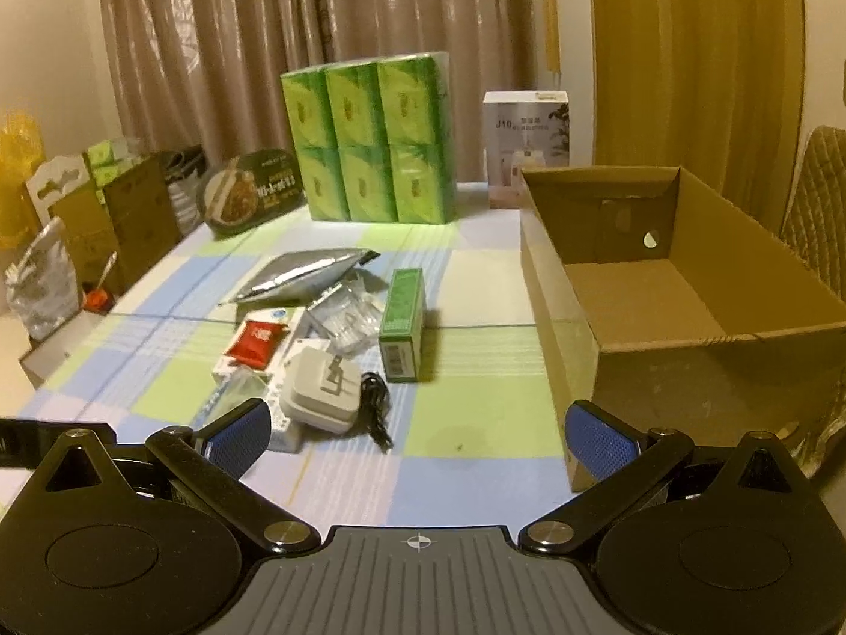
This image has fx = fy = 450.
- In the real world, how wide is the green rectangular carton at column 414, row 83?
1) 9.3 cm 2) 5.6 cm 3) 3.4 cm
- 1
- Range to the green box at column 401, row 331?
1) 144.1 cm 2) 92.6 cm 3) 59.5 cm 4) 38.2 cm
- 4
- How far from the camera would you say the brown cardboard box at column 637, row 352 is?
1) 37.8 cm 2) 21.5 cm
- 2
